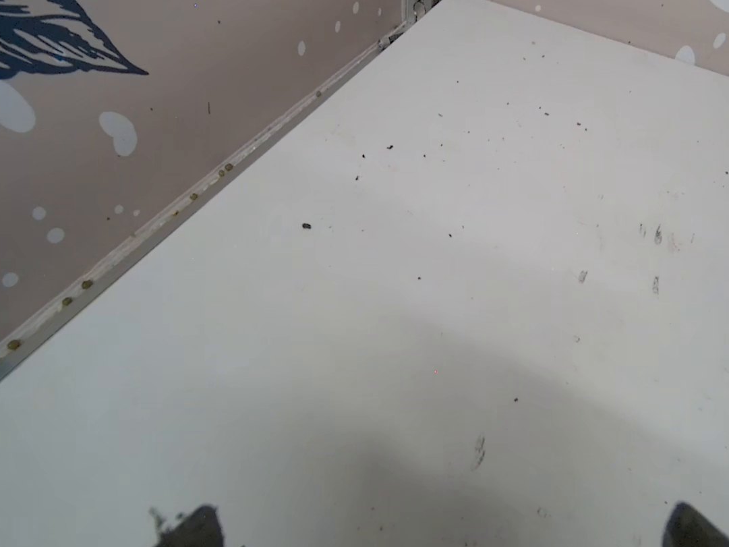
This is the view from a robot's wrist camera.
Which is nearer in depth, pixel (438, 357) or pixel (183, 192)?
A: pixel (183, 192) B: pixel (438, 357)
B
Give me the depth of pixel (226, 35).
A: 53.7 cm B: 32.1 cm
B
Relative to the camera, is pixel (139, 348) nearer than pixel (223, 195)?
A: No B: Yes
B
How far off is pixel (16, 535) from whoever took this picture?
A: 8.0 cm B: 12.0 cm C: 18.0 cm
C
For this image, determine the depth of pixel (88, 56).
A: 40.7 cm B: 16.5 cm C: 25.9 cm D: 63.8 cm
C
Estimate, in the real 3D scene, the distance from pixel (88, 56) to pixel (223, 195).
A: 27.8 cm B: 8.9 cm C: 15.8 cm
B
